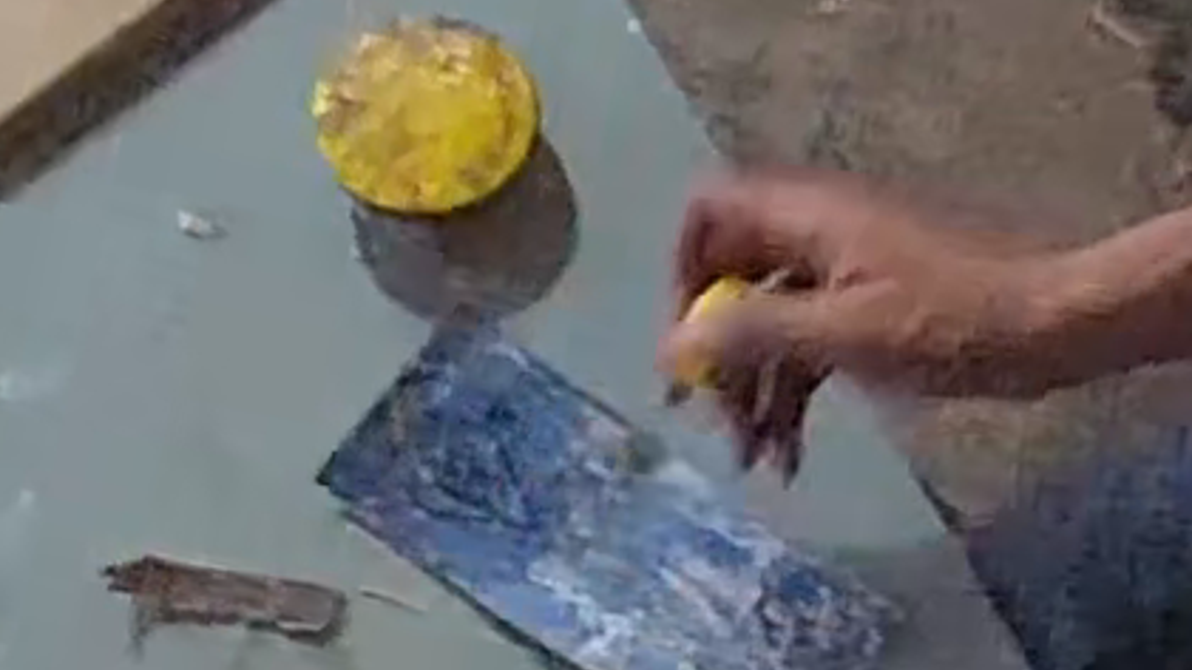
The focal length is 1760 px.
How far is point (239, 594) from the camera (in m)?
0.633
